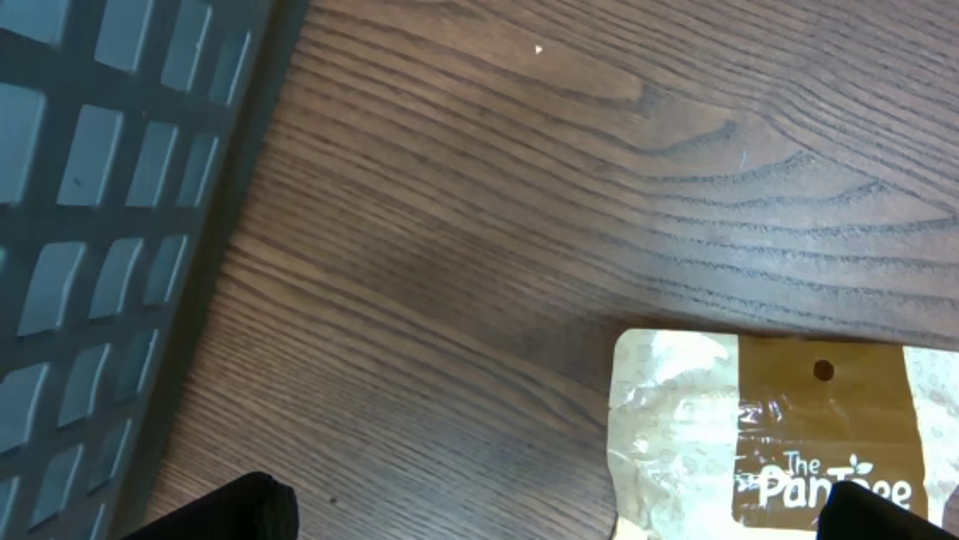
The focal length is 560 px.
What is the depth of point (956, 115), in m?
0.213
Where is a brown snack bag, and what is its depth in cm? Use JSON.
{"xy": [756, 419], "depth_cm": 18.8}
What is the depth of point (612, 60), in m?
0.222
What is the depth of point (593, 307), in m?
0.233
